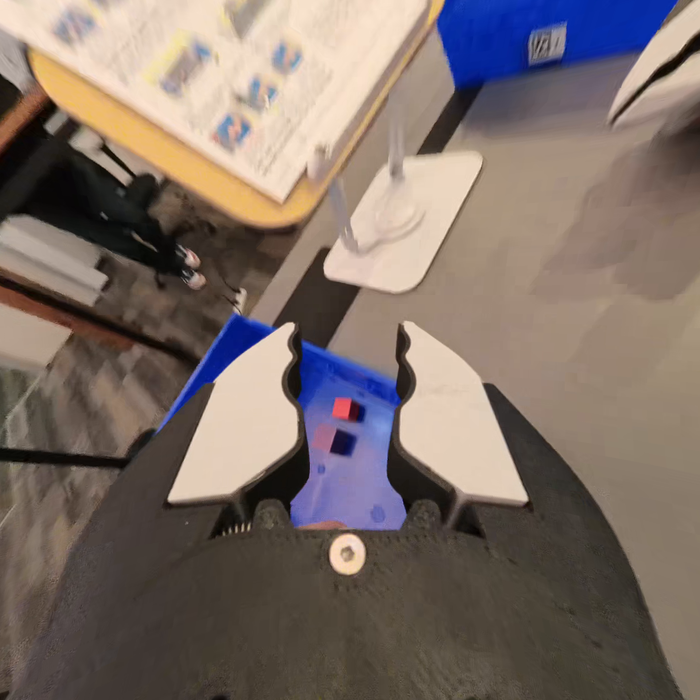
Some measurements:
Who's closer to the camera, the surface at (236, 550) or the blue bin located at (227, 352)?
The surface at (236, 550).
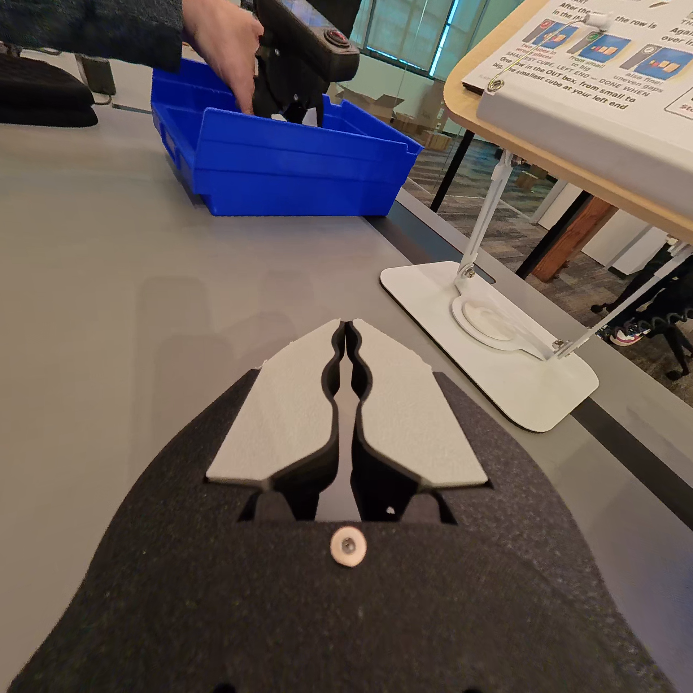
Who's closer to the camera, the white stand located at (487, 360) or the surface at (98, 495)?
The surface at (98, 495).
